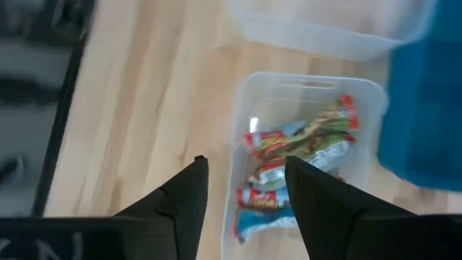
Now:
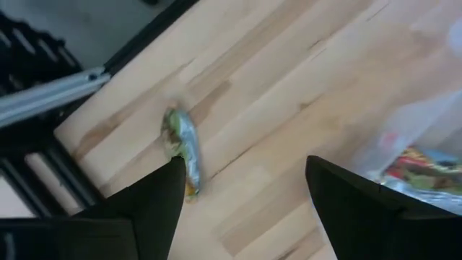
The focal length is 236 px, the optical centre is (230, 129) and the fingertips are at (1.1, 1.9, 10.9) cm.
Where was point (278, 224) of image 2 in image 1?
out of view
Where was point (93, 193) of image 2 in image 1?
out of view
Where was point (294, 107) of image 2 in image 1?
[176, 162]
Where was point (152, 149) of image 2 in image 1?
out of view
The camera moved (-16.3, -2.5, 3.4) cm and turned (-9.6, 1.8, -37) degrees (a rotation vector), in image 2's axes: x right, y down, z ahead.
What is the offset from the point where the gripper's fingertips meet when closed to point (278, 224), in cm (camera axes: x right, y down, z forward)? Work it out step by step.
Match in image 1: out of view, so can't triangulate
Depth by eye ≈ 29.0 cm
Right of the camera ≈ 6.0 cm
Down from the camera ≈ 11.8 cm
From the fingertips = (right, down, depth) - fingertips = (6.0, 11.8, 29.0) - (1.1, 1.9, 10.9) = (4.9, 9.9, 18.1) cm
Between the fingers? no
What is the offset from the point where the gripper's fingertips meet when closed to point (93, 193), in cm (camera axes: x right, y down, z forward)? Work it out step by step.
Match in image 1: out of view, so can't triangulate
Depth by eye ≈ 29.0 cm
Right of the camera ≈ -17.0 cm
Down from the camera ≈ 8.0 cm
From the fingertips = (right, down, depth) - fingertips = (-17.0, 8.0, 29.0) - (1.1, 1.9, 10.9) = (-18.1, 6.1, 18.1) cm
Between the fingers? no
